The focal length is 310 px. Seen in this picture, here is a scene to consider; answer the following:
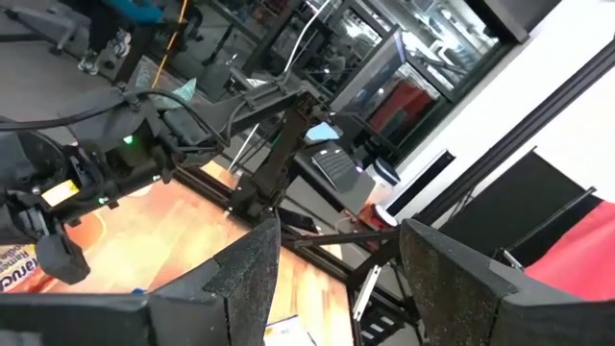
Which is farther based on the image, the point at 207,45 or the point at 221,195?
the point at 207,45

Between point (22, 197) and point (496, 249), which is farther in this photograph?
point (496, 249)

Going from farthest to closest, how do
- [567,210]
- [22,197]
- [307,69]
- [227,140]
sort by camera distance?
[307,69], [567,210], [227,140], [22,197]

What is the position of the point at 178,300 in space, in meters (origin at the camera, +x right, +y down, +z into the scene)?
(-0.018, 0.017, 0.041)

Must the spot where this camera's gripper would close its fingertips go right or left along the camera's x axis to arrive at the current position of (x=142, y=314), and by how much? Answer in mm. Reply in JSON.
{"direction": "left", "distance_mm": 29}

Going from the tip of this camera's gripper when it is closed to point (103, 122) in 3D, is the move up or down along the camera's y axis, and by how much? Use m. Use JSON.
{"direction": "up", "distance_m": 0.071}

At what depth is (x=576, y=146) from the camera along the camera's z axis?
2.86 meters

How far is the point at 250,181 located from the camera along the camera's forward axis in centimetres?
83.0

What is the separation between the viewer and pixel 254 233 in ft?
0.30

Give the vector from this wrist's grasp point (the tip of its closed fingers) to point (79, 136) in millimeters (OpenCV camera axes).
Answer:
(-224, -56, 176)

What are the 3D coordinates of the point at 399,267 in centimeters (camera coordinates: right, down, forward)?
(98.5, 101.0, 343.9)

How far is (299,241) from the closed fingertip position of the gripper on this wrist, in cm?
75.1

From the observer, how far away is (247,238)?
88 mm

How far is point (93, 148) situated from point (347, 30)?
11.706ft

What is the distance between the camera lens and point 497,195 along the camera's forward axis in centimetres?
308.6

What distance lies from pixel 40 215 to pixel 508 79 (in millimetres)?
3863

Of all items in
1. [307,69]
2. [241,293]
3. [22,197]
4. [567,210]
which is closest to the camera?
[241,293]

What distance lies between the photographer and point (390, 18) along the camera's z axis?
136.26 inches

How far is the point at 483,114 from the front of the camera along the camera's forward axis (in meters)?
3.25

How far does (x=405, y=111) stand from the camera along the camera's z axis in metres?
3.93

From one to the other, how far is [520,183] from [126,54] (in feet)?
11.99

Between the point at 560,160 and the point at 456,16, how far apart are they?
187.0cm

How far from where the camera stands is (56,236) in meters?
0.29

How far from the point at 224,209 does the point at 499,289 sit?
0.79 m

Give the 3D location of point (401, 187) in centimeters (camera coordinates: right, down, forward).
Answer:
(101.5, 12.8, 347.6)

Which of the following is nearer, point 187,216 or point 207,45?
point 187,216

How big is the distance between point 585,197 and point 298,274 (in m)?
2.86
